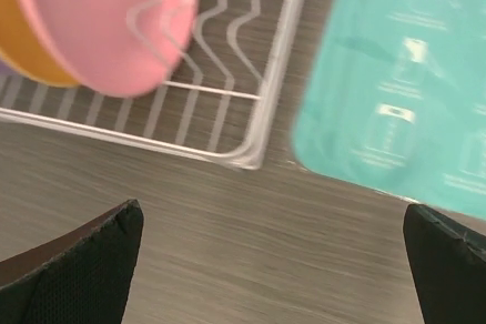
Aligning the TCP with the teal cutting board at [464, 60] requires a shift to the right.
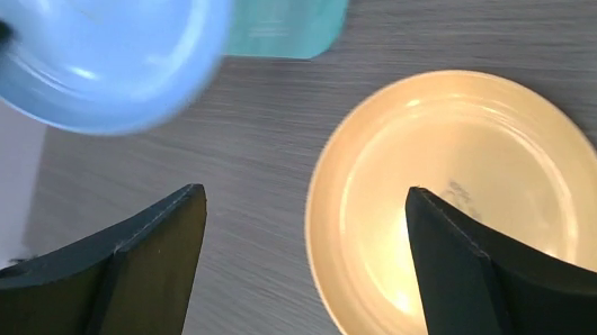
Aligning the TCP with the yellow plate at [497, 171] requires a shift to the right.
